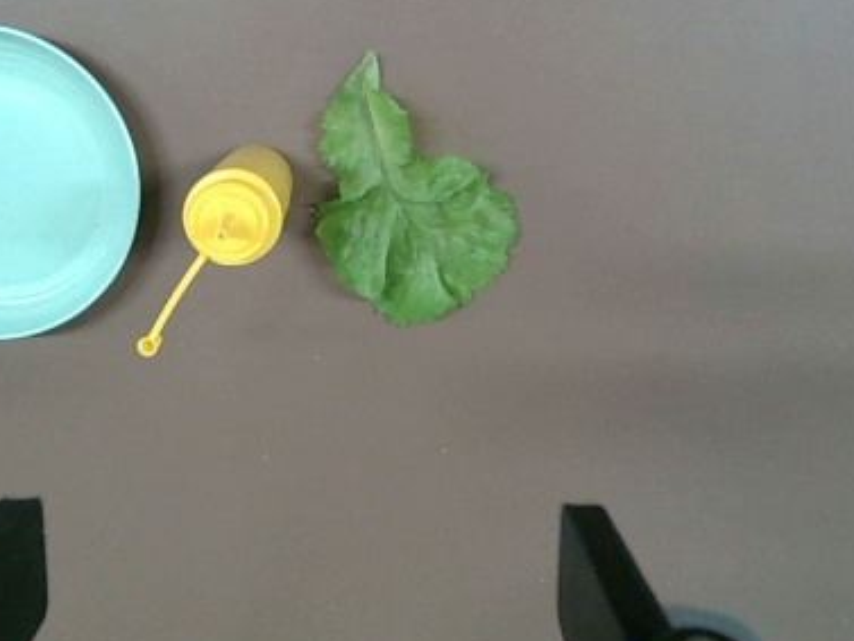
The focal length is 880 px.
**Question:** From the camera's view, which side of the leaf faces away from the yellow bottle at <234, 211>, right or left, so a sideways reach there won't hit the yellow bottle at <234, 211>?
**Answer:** right

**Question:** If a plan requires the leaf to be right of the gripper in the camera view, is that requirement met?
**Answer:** yes

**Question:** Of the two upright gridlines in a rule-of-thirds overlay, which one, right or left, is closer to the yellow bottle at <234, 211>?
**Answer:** left

